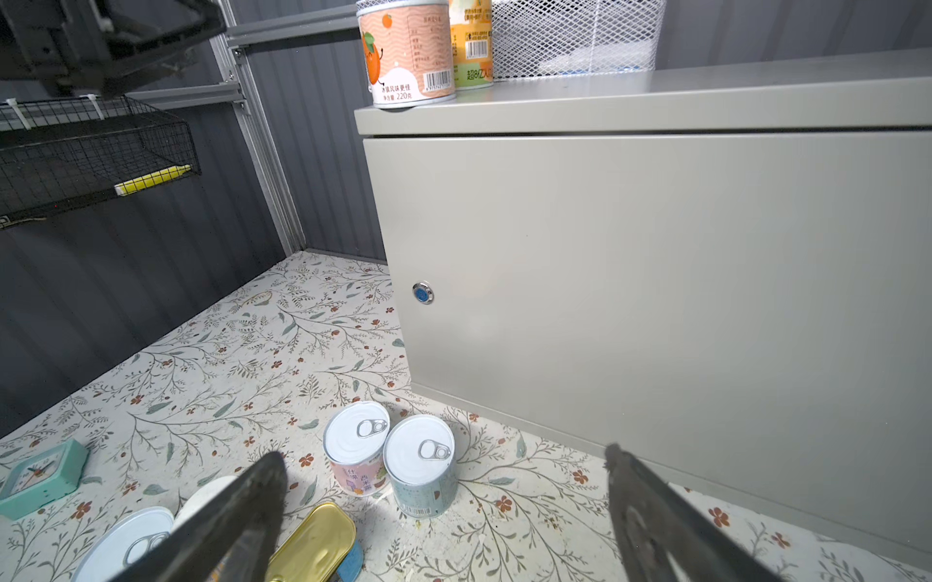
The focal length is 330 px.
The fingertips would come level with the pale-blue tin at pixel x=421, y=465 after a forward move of fifteen centimetres.
